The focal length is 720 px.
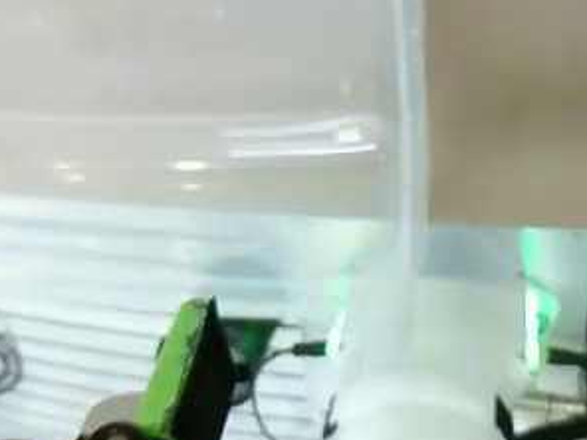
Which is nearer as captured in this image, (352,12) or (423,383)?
(352,12)

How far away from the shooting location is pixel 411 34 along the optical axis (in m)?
0.327

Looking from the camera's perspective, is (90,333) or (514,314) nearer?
(514,314)

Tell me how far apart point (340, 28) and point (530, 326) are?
27.6 centimetres

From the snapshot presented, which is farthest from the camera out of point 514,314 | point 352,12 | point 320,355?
point 320,355

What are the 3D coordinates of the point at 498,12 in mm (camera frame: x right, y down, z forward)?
(93, -95, 311)

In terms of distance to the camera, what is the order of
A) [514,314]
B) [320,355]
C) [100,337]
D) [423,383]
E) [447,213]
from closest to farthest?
[447,213] → [423,383] → [514,314] → [320,355] → [100,337]

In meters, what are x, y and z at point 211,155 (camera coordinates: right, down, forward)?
(-0.045, -0.034, 0.389)

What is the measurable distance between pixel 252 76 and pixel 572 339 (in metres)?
0.341

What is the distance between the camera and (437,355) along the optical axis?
1.445 ft

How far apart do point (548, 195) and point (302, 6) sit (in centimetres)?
15.6

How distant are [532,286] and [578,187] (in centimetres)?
19.0

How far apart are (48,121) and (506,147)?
25.8cm

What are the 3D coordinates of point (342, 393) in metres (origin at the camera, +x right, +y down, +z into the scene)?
(0.029, 0.111, 0.451)

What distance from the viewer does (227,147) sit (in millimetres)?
384

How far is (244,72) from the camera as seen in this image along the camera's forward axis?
358mm

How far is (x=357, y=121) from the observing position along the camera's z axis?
357 mm

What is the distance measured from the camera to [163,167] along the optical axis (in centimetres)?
40.1

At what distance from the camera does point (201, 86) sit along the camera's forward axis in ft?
1.211

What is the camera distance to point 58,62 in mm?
383

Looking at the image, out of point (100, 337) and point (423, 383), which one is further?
point (100, 337)

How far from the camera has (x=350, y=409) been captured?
42.5cm

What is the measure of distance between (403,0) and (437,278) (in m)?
0.239
